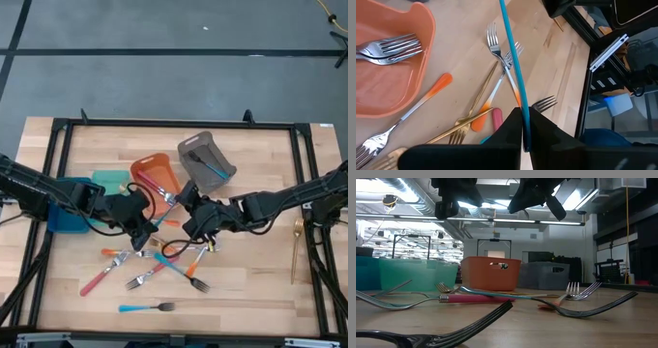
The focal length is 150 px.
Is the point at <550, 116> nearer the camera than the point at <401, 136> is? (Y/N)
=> N.
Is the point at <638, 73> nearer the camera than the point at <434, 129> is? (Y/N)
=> N.
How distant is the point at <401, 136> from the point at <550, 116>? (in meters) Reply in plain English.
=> I get 0.289 metres.
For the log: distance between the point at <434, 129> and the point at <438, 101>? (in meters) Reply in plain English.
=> ~0.042 metres
